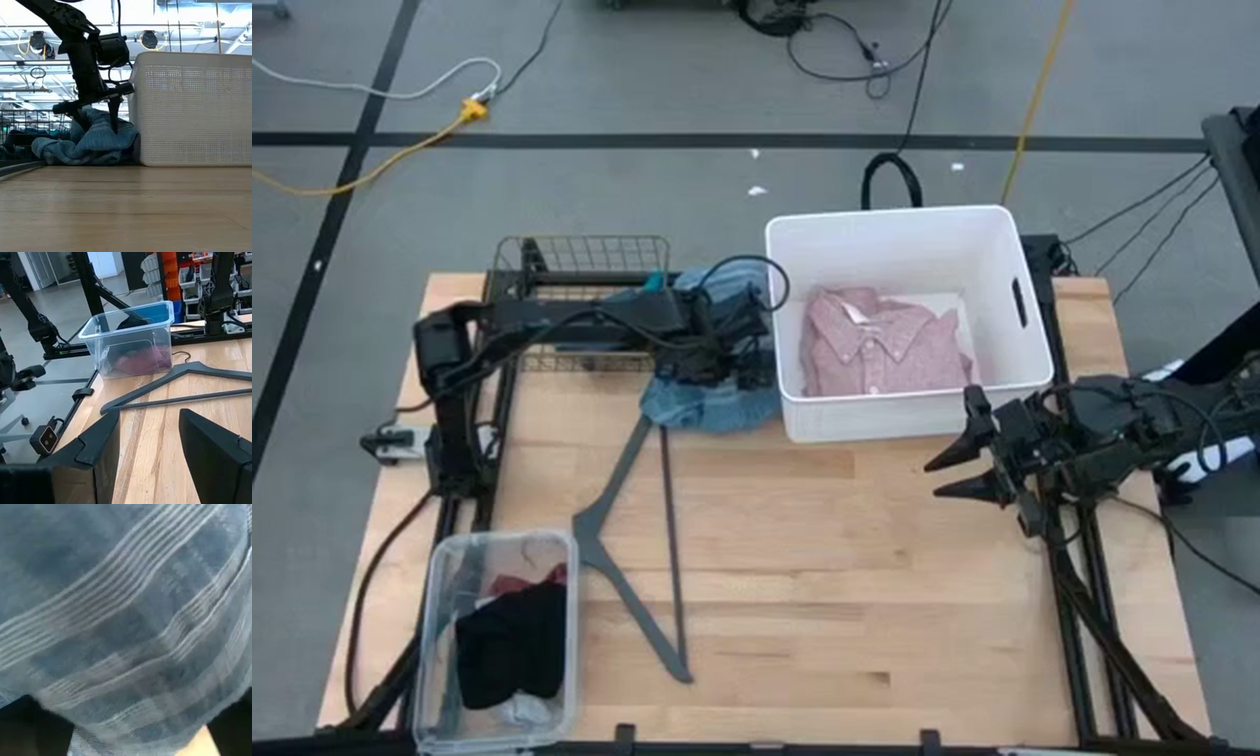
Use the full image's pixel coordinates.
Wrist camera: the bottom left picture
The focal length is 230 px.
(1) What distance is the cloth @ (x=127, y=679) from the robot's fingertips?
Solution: around 2.1 inches
